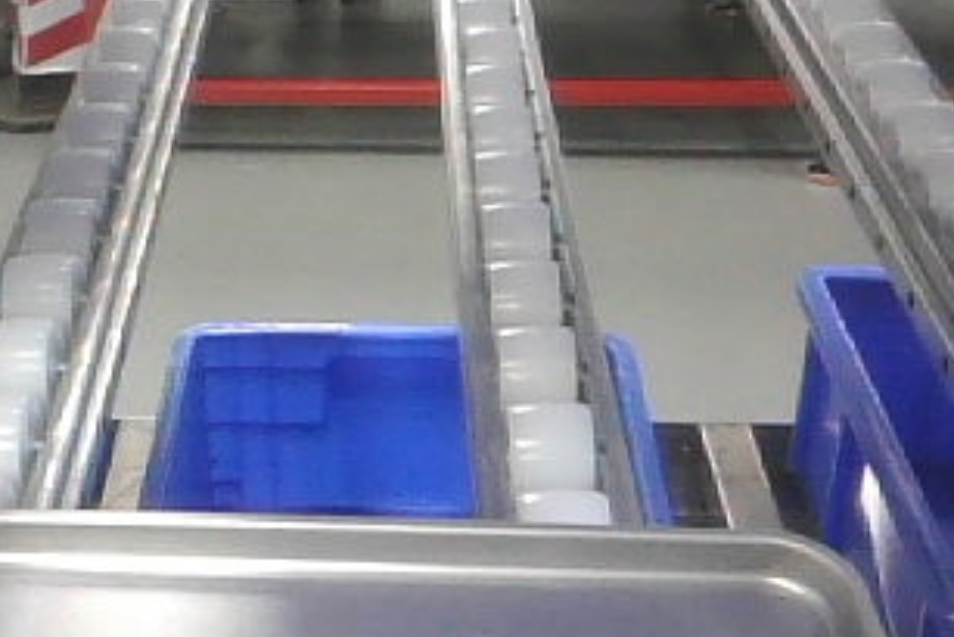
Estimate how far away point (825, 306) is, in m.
1.116
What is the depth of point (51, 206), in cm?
53.1
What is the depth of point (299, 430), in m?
1.128
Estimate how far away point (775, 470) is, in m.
1.227
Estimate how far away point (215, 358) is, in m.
1.103
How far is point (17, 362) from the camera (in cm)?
43.6
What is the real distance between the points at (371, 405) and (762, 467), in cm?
33.1
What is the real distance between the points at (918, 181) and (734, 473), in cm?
69.7
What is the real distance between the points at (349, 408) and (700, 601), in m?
0.778
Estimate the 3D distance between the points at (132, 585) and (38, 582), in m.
0.021
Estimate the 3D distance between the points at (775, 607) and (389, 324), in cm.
196.9
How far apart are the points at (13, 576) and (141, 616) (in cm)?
3.3
